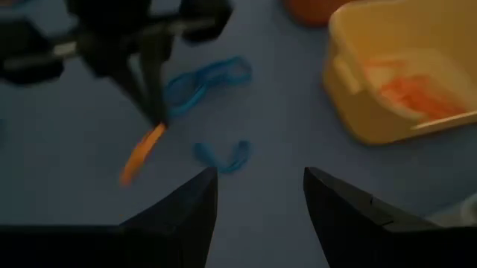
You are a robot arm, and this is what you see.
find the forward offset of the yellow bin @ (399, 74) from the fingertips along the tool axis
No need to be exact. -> Around 0.22 m.
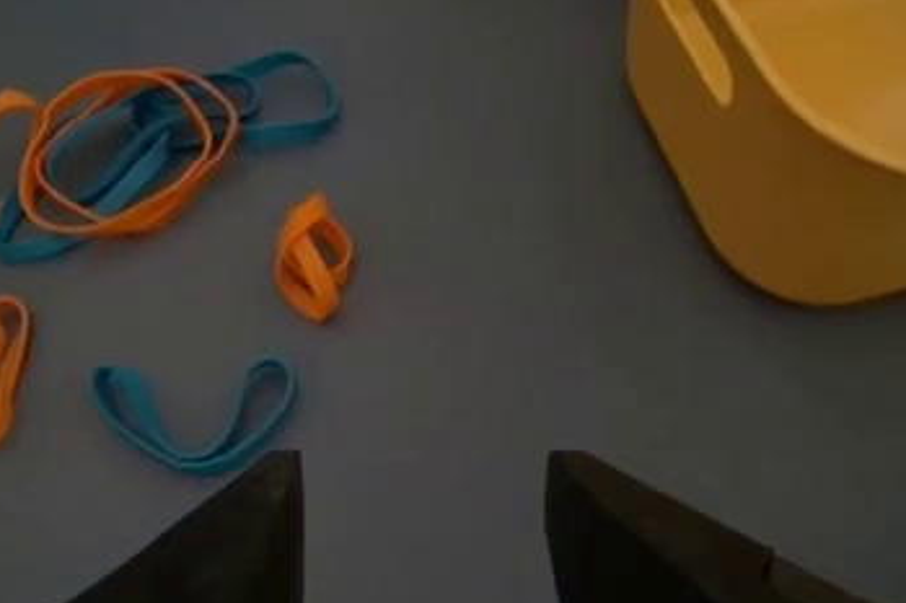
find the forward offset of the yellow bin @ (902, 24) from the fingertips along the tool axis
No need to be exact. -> Around 0.20 m.
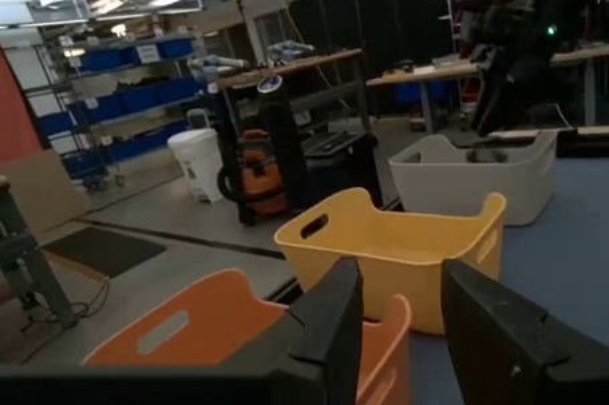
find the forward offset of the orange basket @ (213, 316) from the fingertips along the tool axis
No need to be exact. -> Around 0.22 m.
